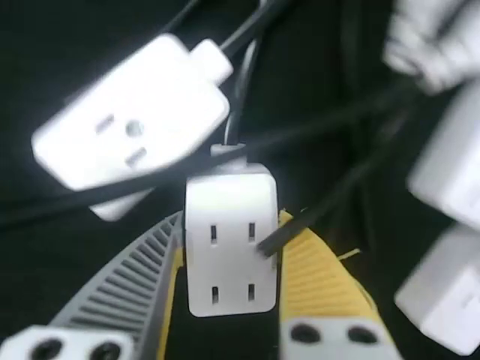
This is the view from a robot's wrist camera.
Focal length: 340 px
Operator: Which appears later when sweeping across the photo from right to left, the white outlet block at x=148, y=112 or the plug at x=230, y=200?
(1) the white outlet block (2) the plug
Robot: (1) the white outlet block
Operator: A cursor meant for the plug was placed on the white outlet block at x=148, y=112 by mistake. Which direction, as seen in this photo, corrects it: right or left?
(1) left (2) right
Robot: (2) right
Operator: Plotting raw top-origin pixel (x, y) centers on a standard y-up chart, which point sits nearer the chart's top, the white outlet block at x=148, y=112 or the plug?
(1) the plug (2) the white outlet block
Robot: (1) the plug
